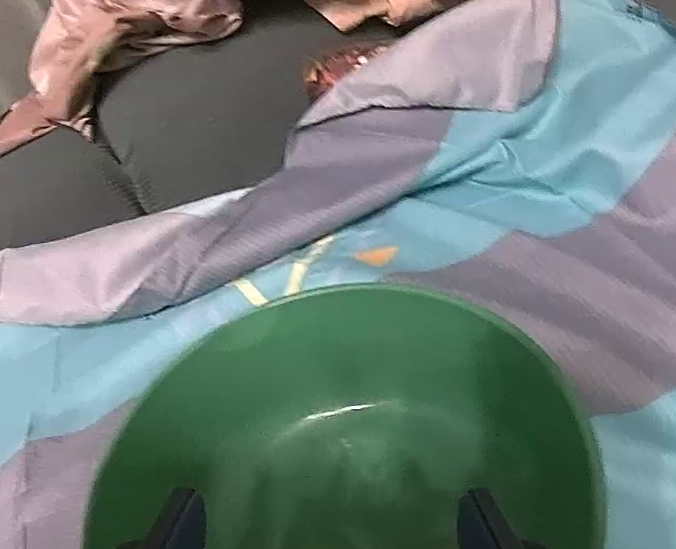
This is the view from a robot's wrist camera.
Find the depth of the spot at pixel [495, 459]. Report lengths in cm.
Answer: 21.1
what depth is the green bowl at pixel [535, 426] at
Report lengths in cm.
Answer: 18.2
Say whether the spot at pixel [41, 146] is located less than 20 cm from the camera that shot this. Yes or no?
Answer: No
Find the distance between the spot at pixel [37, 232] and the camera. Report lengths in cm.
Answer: 46.9
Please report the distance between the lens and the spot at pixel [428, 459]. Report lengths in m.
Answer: 0.230
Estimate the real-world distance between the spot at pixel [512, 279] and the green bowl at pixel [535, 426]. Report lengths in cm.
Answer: 14.9
